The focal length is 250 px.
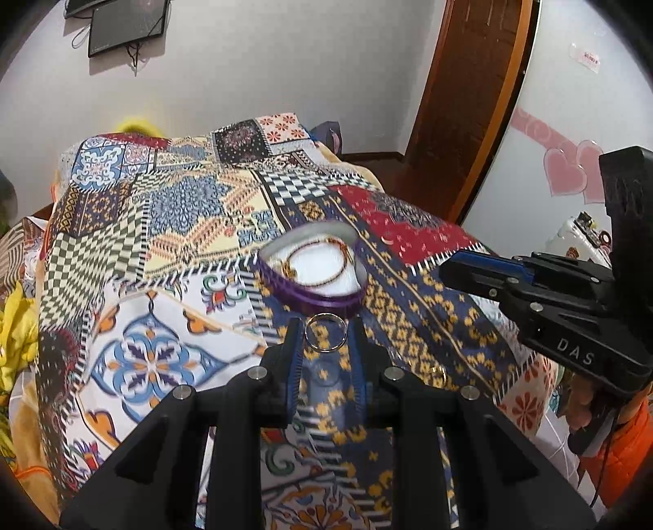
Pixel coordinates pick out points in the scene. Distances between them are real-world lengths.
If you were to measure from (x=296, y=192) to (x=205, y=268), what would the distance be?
176 millimetres

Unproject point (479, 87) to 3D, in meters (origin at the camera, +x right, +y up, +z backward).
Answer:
(1.063, 1.233, -1.182)

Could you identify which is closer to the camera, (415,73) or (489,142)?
(489,142)

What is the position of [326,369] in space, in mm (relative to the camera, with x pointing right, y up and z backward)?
(-1, -80, -177)

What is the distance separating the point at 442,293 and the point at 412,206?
183 mm

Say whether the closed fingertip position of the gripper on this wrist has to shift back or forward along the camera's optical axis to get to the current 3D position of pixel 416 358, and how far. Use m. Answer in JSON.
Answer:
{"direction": "forward", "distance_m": 0.057}

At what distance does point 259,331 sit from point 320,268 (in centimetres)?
7.8

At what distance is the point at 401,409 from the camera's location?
0.062 meters

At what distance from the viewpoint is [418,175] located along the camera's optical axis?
1.976m

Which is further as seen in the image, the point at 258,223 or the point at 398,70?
the point at 398,70

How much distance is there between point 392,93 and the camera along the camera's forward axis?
1595 millimetres

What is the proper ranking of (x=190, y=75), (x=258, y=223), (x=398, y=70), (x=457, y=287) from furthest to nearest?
(x=398, y=70) > (x=190, y=75) > (x=258, y=223) > (x=457, y=287)

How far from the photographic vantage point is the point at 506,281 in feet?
0.359

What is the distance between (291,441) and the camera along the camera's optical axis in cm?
12.6

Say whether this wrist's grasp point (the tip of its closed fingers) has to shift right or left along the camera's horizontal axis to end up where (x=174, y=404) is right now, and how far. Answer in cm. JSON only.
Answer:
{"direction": "left", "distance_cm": 4.6}

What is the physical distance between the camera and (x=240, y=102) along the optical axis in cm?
112.8

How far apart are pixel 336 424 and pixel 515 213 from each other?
3.817ft

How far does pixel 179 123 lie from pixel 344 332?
1386 mm

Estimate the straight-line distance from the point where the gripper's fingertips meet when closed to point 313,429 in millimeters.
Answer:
80

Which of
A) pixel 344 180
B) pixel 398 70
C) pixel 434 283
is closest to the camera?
pixel 434 283

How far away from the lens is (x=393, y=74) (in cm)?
145.1

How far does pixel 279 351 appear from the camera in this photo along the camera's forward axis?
9.4 centimetres

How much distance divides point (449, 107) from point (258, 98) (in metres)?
1.381

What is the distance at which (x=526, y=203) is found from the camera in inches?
31.98

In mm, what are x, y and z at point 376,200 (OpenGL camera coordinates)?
(71, 91, -350)

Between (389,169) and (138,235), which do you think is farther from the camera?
(389,169)

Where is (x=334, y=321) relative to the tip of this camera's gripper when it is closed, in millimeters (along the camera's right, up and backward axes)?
(6, -15, -82)
